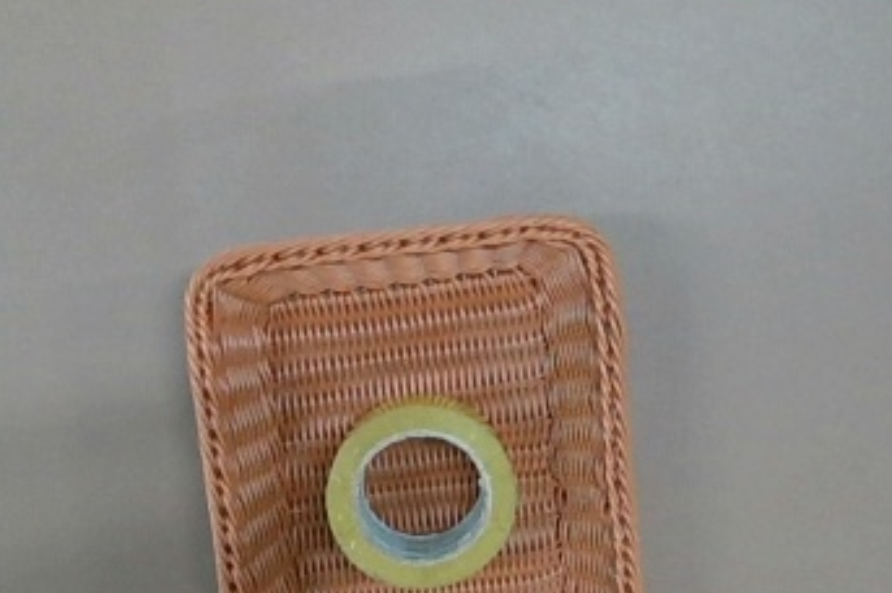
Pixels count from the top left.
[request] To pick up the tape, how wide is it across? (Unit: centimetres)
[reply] roughly 11.3 centimeters
